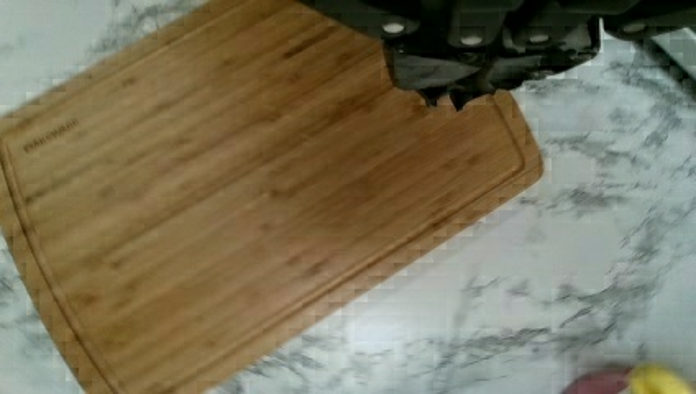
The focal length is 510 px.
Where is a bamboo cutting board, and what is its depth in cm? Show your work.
Position in the image: (233, 181)
Endpoints: (173, 25), (334, 308)
Apparent span = sqrt((334 - 173)^2 + (308 - 25)^2) = 326 px
Actual span: about 28.8 cm
Depth = focal length * actual span / apparent span = 510 * 28.8 / 326 = 45.1 cm
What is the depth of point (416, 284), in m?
0.422
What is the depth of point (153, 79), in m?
0.444
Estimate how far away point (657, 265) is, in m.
0.432
